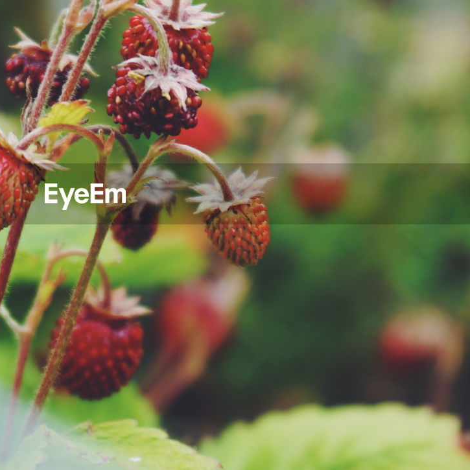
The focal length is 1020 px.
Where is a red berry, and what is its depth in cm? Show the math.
Position in the image: (102, 348)
Edges: (78, 396), (124, 288)
Apparent size = sqrt((124 - 78)**2 + (396 - 288)**2) = 117 px
Actual size ~ 1.5 cm
Depth = focal length * actual size / apparent size = 1020 * 1.5 / 117 = 13.1 cm
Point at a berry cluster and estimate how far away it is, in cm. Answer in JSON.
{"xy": [181, 70], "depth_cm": 11.6}
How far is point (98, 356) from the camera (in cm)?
13.2
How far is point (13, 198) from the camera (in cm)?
11.3
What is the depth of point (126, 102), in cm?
11.5
